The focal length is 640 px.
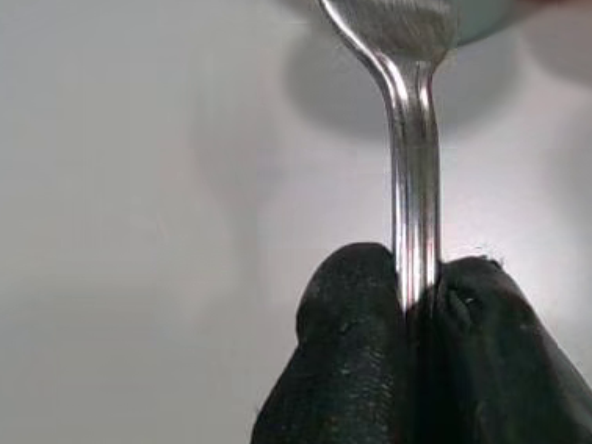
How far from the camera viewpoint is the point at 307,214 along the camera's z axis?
20.2 cm

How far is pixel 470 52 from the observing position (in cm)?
23.5

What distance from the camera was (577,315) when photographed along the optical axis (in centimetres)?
16.6

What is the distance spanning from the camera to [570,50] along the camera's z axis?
0.227 m

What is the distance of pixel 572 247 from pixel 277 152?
0.100m

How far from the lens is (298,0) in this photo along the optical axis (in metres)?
0.268

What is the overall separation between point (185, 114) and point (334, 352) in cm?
18.3

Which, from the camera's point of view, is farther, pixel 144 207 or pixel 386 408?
pixel 144 207

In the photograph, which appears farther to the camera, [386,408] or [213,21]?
[213,21]

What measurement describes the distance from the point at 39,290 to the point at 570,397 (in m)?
0.176

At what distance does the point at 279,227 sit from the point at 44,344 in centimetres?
7.5

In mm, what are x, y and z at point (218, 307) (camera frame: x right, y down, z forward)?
(-22, 25, 188)

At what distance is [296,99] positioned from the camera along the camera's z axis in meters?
0.234

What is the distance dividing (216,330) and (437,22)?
0.107 metres

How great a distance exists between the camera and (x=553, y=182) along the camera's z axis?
0.193m

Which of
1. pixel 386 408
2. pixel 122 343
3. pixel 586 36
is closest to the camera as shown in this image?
pixel 386 408

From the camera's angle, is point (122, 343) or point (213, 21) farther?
point (213, 21)

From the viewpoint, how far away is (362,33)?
4.46 inches

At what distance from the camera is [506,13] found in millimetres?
233

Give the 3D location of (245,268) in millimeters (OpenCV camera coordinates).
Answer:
(-15, 14, 194)

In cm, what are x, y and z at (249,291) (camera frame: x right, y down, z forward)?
(-1.3, 2.1, 18.9)

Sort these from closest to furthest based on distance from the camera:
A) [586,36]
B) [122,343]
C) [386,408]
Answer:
[386,408] → [122,343] → [586,36]

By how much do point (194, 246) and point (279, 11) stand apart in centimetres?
11.7
